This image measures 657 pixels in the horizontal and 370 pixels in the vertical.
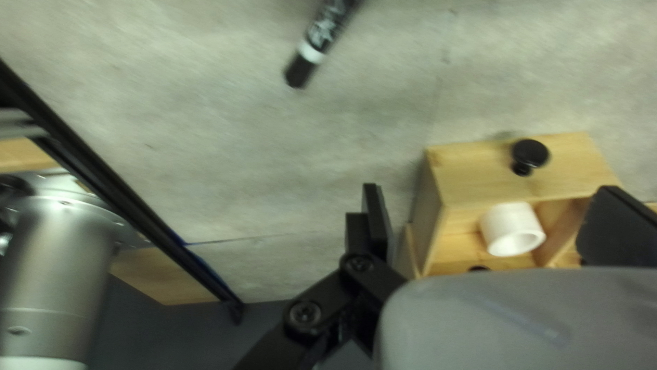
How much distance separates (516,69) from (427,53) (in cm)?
7.6

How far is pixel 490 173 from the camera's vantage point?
0.33 m

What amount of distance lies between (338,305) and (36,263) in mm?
378

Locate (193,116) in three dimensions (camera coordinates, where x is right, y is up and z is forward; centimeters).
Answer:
(-11.2, 5.7, 30.3)

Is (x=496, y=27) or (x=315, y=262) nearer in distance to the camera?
(x=496, y=27)

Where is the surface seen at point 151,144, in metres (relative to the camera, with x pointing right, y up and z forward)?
(-0.159, 0.037, 0.330)

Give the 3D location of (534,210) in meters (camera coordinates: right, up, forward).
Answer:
(0.249, -0.031, 0.445)

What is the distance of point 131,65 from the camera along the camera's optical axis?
258 millimetres

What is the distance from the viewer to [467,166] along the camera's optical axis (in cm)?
33.6

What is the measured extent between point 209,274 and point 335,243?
0.698 feet

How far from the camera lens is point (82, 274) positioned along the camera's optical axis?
0.36 metres

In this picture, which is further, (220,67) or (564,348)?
(220,67)

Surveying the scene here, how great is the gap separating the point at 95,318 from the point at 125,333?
48.4 cm

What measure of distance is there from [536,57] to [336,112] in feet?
0.51

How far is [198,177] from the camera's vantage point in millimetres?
377

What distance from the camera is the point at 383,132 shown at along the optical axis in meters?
0.33

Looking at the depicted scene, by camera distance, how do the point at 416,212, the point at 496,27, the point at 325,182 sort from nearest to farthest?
the point at 496,27
the point at 325,182
the point at 416,212

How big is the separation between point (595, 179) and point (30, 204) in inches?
21.86

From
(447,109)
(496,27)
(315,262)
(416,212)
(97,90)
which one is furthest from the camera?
(315,262)

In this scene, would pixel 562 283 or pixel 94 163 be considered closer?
pixel 562 283

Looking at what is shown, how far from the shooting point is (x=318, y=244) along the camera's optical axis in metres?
0.53

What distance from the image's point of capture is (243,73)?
0.886 ft

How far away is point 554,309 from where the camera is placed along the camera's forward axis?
0.238 ft
